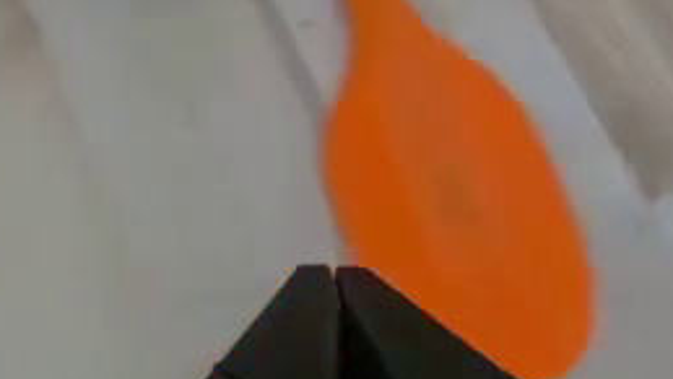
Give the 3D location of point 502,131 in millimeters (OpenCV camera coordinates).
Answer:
(29, -11, 155)

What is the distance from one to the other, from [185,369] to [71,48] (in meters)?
0.064

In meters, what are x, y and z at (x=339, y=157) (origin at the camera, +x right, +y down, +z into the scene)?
(0.000, -0.006, 0.153)

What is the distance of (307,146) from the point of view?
0.504 ft

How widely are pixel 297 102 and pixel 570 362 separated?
65 mm

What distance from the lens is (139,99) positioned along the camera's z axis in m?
0.154

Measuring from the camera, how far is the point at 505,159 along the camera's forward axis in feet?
0.505

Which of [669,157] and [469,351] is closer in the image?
[469,351]

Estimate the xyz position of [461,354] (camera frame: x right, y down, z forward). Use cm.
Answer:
(1.1, 1.5, 7.9)

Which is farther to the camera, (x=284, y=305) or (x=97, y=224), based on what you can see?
(x=97, y=224)

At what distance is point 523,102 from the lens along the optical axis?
0.157 meters

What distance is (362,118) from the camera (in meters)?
0.155

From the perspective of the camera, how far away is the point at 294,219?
151 mm

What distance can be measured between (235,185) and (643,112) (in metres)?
0.075

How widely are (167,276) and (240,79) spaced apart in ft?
0.127

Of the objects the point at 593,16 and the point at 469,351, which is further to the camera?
the point at 593,16

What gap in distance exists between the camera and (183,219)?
0.491ft

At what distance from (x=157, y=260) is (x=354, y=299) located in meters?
0.065

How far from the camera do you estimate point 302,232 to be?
0.150m

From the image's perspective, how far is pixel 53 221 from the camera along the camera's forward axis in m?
0.148
